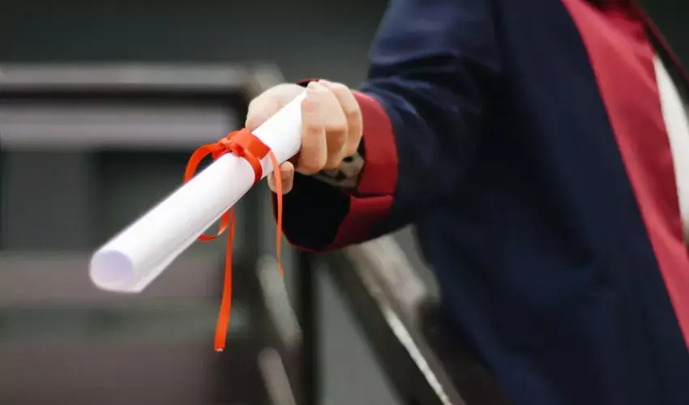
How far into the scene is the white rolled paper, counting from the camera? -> about 71.2 cm
